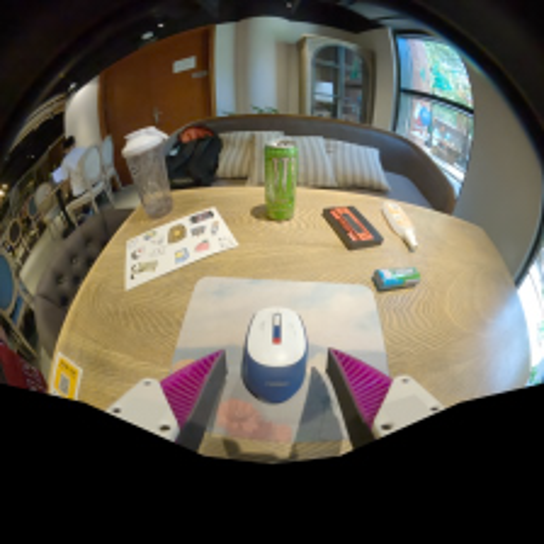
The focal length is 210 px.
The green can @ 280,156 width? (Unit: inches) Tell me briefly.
2.0 inches or so.
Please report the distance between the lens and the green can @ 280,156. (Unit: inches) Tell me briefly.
Looks like 12.3 inches.
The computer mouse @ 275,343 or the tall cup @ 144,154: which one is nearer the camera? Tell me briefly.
The computer mouse sits closer.
